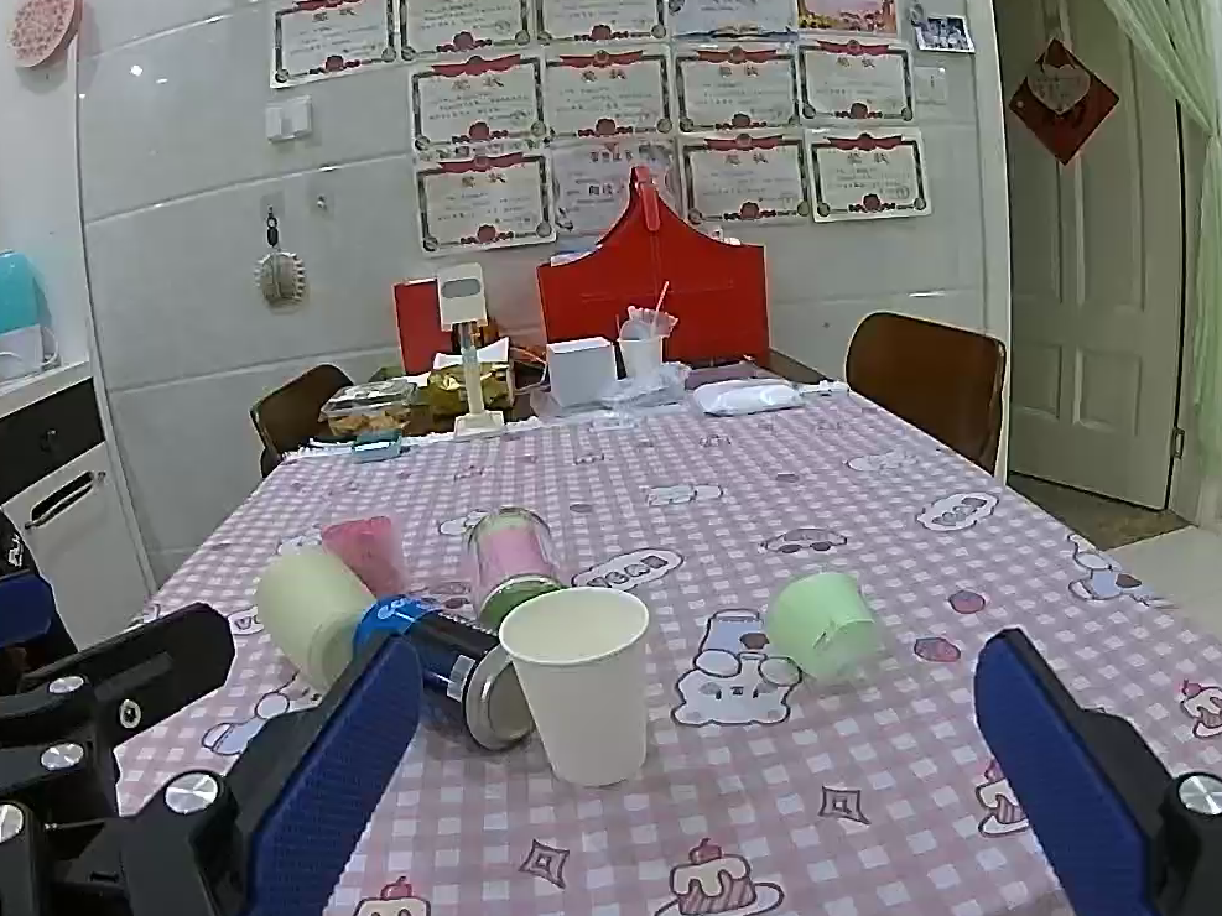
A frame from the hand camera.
Input: Ignore everything else; how wide is the white paper cup located at (571, 643) (millimetres)?
Output: 59 mm.
Input: From this vantage point, how far off is the white paper cup located at (571, 643) (millimetres)?
Output: 362 mm.
Input: Taking depth into account, what's the distance between the small light green cup located at (819, 620) and the white paper cup located at (571, 643) (millimetres)?
Output: 143 mm.
